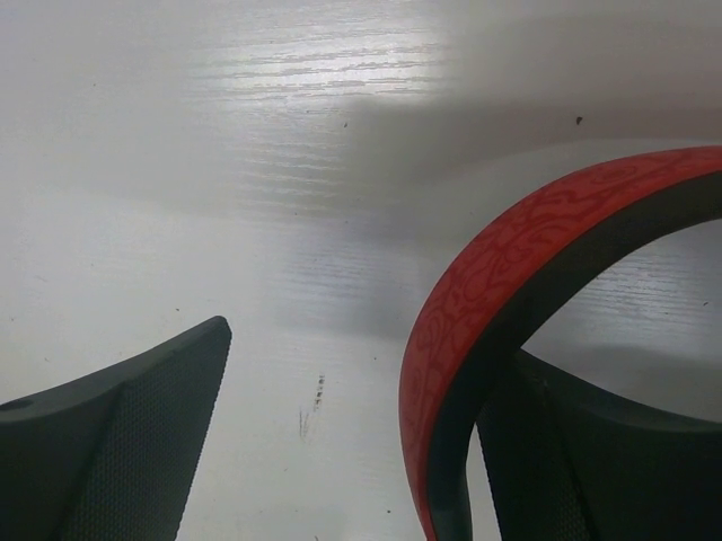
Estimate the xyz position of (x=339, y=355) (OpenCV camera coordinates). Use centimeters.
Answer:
(-1.0, 3.8, 20.9)

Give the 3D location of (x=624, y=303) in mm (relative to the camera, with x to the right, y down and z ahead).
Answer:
(100, 11, 168)

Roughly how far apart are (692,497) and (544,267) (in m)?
0.04

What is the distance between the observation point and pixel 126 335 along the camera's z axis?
9.19 inches

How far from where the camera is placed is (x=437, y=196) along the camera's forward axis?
0.539ft

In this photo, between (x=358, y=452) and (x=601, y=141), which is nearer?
(x=601, y=141)

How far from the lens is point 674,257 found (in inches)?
6.13

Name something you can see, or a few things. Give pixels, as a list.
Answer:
- patterned red band (480, 299)

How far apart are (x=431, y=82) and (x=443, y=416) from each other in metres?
0.11

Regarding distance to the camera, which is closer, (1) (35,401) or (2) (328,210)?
(1) (35,401)

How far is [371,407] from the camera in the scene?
8.66 inches

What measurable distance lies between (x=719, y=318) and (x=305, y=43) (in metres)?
0.18

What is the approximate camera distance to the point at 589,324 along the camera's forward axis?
0.17 meters

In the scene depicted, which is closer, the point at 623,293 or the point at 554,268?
the point at 554,268

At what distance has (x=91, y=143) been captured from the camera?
0.606ft

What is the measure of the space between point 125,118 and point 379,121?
103 mm

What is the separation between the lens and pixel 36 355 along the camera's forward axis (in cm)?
25.8

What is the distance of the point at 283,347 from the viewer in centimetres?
21.4
